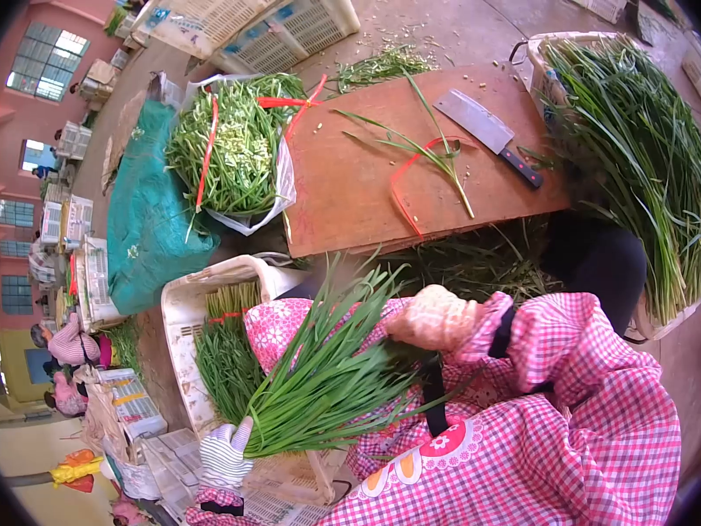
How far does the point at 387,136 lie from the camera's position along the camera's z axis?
20.34 inches

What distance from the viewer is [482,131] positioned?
43.9cm

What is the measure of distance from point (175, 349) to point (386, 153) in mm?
813

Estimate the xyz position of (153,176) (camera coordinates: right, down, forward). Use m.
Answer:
(-0.649, -0.279, 0.679)

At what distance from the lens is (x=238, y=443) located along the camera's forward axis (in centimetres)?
33.1

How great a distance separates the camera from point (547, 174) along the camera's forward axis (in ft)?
1.299

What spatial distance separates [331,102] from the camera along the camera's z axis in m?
0.570

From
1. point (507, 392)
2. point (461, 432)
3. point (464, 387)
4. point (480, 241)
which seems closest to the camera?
point (461, 432)

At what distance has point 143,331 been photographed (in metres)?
1.495

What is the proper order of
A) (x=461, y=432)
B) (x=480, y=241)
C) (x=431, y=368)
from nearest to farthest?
(x=461, y=432)
(x=431, y=368)
(x=480, y=241)

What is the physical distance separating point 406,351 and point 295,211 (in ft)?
1.250

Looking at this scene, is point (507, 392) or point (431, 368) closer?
point (507, 392)

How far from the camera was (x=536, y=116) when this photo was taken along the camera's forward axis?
40.1cm

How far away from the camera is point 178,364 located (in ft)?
2.231

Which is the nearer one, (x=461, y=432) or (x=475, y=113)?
(x=461, y=432)

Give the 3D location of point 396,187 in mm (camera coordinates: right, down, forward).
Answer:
(89, -146, 505)

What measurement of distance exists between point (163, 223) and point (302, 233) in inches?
17.44

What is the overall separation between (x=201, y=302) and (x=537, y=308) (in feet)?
3.046

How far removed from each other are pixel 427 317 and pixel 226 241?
84.8 centimetres

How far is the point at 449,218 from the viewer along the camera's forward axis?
18.60 inches

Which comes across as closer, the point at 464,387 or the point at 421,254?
the point at 464,387

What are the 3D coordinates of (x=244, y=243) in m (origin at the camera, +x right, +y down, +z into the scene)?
(-0.400, -0.074, 0.966)

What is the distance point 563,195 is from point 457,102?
0.941 feet
